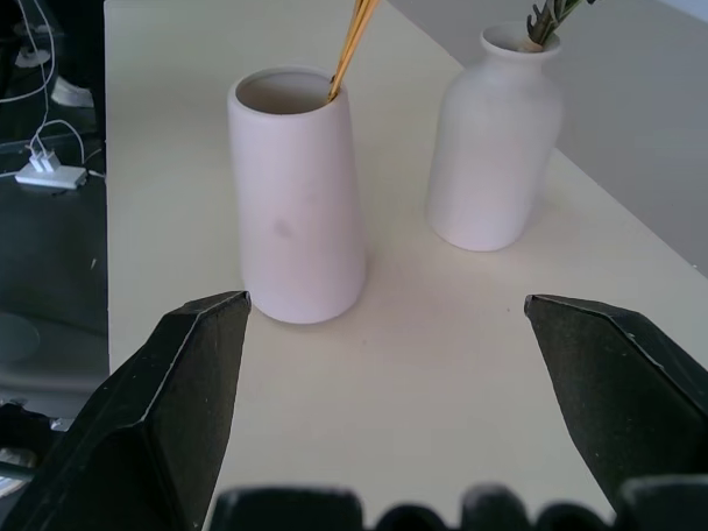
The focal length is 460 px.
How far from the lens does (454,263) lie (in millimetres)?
340

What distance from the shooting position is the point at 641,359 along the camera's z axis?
0.068m

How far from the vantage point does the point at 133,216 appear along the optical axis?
0.362 meters

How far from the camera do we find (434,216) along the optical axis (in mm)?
341

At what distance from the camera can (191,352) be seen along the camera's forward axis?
0.069m

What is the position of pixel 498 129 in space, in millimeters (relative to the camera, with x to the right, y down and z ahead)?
(87, -81, 274)

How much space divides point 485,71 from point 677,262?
0.737 ft

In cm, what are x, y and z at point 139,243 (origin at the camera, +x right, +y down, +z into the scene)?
(-16.0, -1.6, 34.0)

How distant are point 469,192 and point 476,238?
0.042 meters

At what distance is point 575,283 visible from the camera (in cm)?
33.3

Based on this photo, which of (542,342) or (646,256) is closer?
(542,342)

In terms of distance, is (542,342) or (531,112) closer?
(542,342)

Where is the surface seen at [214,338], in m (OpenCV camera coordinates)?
(-0.024, 0.013, 0.080)

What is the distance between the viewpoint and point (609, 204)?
0.396 meters

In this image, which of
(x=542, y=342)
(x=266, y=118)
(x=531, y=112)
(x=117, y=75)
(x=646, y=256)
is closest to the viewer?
(x=542, y=342)

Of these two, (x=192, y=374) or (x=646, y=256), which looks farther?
(x=646, y=256)

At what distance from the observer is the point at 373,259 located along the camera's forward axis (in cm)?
33.7

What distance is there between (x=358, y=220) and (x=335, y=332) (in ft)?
0.243

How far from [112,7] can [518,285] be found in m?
0.709

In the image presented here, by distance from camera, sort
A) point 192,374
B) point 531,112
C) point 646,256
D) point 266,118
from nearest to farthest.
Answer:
1. point 192,374
2. point 266,118
3. point 531,112
4. point 646,256

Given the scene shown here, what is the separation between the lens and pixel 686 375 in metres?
0.064

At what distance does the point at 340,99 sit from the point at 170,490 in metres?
0.190

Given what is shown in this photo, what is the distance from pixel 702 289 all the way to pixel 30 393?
0.577 meters
